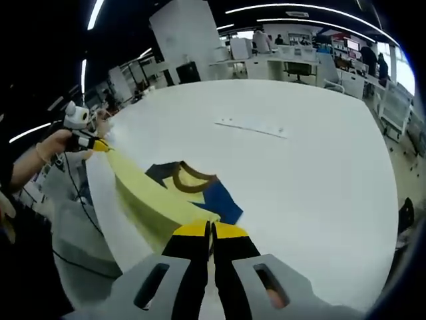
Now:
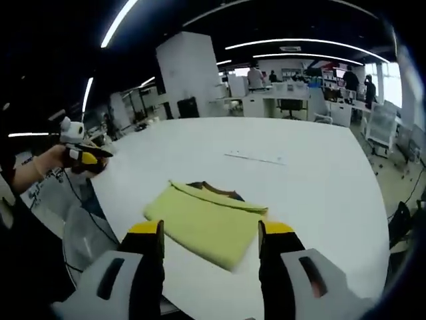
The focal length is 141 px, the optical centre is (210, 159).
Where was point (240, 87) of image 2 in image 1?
[243, 49]
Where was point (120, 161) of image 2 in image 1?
[113, 139]
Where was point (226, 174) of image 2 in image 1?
[213, 149]
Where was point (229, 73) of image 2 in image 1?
[232, 37]
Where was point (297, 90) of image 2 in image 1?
[305, 54]
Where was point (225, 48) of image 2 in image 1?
[226, 12]
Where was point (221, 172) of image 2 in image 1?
[207, 146]
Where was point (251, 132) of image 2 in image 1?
[250, 96]
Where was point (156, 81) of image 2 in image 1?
[153, 51]
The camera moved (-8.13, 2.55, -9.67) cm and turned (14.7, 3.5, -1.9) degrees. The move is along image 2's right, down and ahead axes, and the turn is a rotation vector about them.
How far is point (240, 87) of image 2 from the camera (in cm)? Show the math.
Same point in image 1: (243, 49)
Lens distortion: too large to triangulate
Depth ≈ 232.2 cm
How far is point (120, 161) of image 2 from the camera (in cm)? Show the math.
Same point in image 1: (113, 139)
Lens distortion: too large to triangulate
Depth ≈ 90.8 cm
